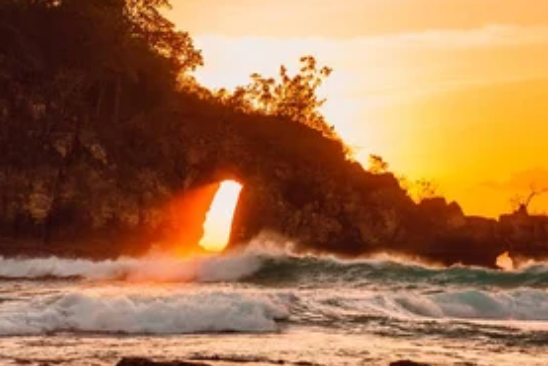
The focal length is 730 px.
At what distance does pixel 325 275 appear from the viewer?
35.8m

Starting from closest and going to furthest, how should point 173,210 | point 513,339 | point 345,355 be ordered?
1. point 345,355
2. point 513,339
3. point 173,210

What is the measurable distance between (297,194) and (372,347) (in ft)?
124

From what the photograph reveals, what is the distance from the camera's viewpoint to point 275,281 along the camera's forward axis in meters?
35.2

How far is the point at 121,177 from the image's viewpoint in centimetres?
4538

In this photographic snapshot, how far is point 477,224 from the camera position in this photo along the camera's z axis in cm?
5856

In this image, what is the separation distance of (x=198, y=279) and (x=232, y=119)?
2100cm

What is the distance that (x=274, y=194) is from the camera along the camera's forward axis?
53.0 meters

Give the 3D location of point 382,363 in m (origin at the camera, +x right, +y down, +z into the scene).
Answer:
(1.97, 3.31, 13.62)

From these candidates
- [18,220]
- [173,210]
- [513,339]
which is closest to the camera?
[513,339]

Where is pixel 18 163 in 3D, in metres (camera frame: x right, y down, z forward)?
(-14.70, -1.19, 41.09)

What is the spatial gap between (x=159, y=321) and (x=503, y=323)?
389 inches

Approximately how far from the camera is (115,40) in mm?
50939

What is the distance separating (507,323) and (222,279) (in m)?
17.5

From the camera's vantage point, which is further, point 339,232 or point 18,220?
point 339,232

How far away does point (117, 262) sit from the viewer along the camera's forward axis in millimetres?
37424

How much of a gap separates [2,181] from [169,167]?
1213 cm

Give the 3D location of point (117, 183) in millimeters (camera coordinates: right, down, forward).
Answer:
(-9713, -17, 44915)

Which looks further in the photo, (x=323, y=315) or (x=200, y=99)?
(x=200, y=99)

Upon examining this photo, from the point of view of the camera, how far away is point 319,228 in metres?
53.5

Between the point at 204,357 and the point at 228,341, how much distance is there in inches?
102

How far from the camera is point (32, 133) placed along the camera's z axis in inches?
1674
